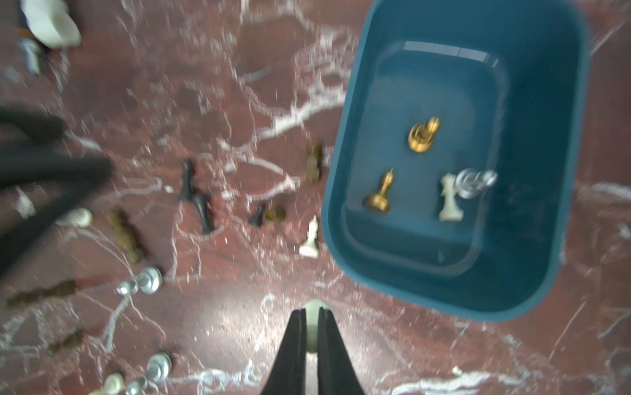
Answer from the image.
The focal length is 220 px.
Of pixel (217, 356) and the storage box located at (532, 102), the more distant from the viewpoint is pixel (217, 356).
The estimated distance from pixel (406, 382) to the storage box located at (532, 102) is 10 inches.
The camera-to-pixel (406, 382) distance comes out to 8 inches.
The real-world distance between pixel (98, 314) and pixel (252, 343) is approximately 7 inches.
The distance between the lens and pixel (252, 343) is 9 inches.
